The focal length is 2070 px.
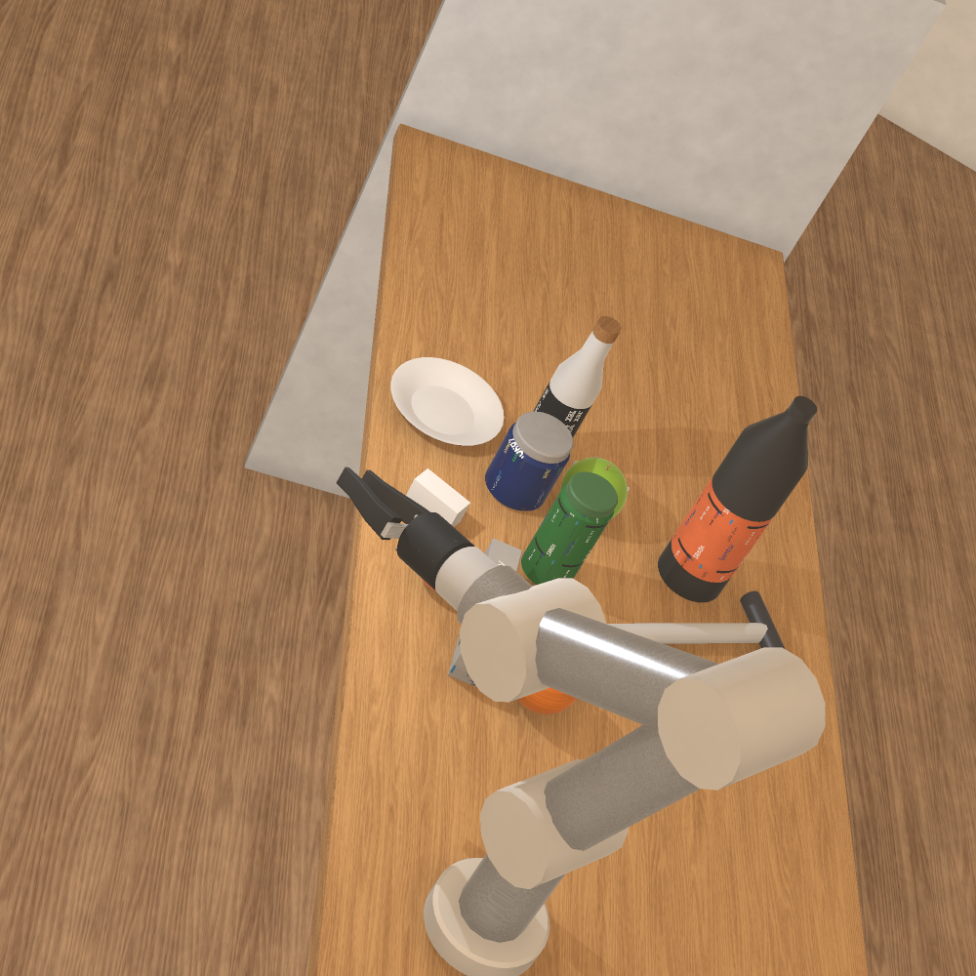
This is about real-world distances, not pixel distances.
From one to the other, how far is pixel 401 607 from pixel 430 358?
41.3 centimetres

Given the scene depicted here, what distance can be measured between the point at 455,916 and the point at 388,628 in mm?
393

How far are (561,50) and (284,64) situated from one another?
155.3 centimetres

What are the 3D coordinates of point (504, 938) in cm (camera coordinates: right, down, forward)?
(1.6, 44.8, 205.6)

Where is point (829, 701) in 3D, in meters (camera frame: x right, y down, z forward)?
(0.416, 0.260, 2.525)

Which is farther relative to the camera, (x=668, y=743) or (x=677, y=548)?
(x=677, y=548)

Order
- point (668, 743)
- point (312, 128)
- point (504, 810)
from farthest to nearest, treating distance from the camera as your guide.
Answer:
point (312, 128)
point (504, 810)
point (668, 743)

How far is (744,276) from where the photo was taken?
3.072 metres

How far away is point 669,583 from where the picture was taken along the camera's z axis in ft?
8.373

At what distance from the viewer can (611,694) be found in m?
1.831

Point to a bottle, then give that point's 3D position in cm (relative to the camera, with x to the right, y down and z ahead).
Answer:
(738, 504), at (29.5, 1.9, 243.9)

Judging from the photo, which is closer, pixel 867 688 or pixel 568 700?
pixel 568 700

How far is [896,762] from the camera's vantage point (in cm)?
362.0

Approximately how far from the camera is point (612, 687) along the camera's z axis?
5.994 ft

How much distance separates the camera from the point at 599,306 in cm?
288.9

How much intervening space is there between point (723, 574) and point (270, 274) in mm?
1601

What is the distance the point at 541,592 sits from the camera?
195.9 centimetres

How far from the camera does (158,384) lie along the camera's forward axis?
11.709ft
